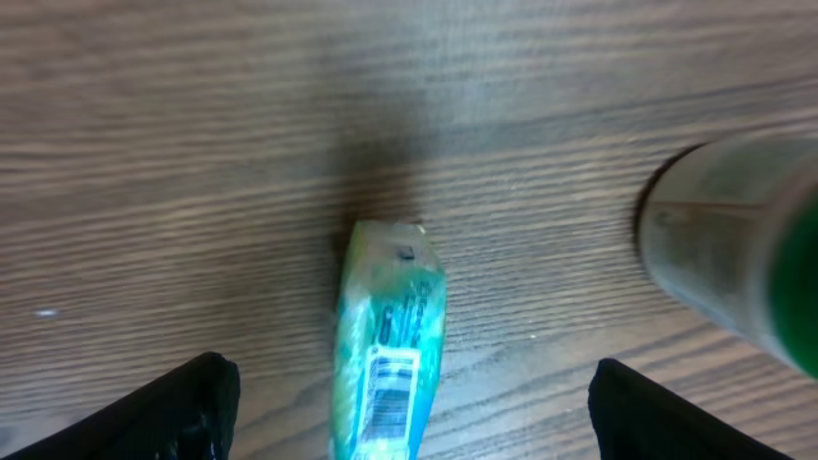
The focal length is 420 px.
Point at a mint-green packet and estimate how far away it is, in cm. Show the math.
Location: (393, 281)
Endpoints: (337, 338), (441, 348)
Size in pixels = √((441 − 337)² + (348 − 338)²) = 104 px
Actual size ≈ 3.0 cm
Distance from the camera = focal length × actual size / size in pixels = 420 × 3.0 / 104 = 12.1 cm
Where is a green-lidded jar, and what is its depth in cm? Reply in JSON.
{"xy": [729, 215], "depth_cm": 12.0}
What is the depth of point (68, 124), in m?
0.15
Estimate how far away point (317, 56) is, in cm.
14.6
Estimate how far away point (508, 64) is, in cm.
14.9
